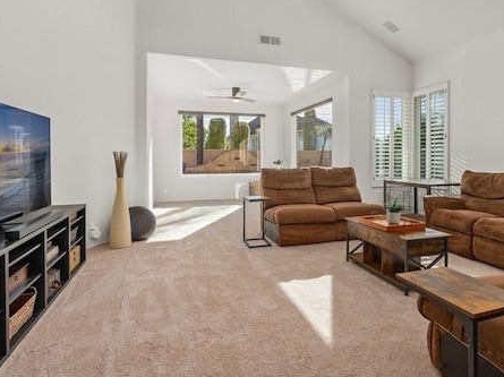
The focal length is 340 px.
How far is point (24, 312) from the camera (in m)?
2.182
